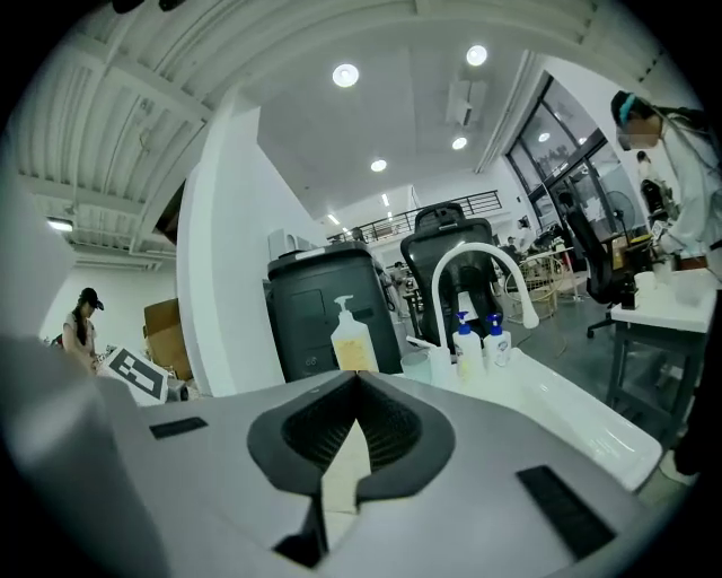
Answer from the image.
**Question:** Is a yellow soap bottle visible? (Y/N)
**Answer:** Y.

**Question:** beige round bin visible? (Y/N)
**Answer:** N.

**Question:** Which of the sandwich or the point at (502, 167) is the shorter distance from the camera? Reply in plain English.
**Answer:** I can't find the sandwich in this picture.

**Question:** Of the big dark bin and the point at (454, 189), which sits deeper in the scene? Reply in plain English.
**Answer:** That's the point at (454, 189).

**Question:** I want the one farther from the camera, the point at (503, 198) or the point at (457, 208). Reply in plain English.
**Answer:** Probably the point at (503, 198).

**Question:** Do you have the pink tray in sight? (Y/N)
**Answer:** N.

